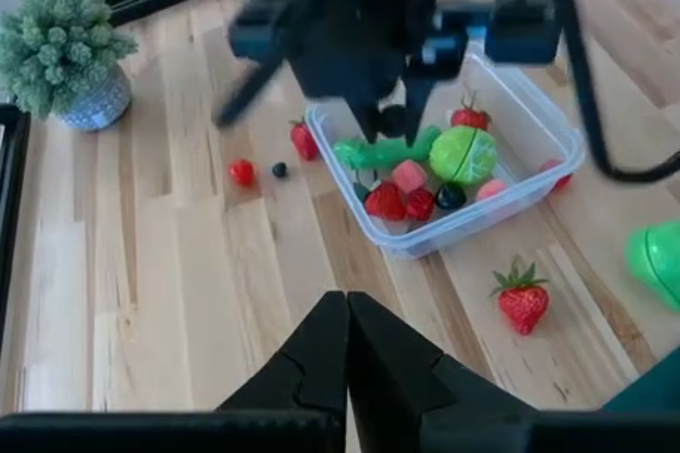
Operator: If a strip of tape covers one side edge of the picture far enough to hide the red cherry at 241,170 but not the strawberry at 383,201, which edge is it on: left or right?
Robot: left
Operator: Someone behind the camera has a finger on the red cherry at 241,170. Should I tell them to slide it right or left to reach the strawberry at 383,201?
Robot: right
